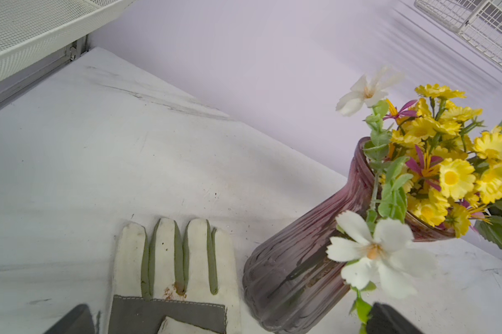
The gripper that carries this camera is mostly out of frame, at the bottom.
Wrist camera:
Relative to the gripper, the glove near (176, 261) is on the left.
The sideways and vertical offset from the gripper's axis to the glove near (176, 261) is 7 cm left and 16 cm down.
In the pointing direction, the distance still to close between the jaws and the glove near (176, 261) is 18 cm.
